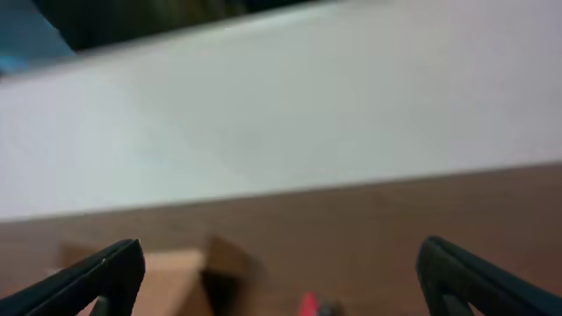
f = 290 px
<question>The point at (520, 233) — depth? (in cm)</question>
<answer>40.0 centimeters.</answer>
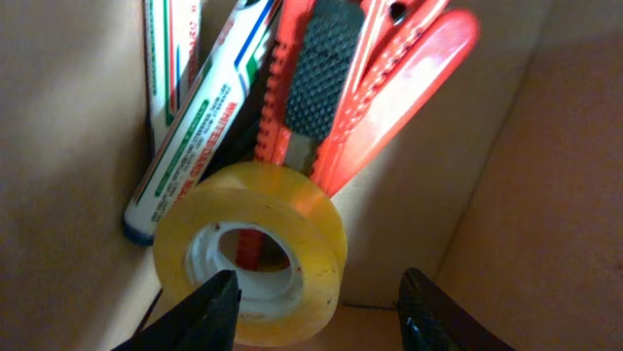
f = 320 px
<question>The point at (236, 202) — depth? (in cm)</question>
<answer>8.3 centimeters.</answer>
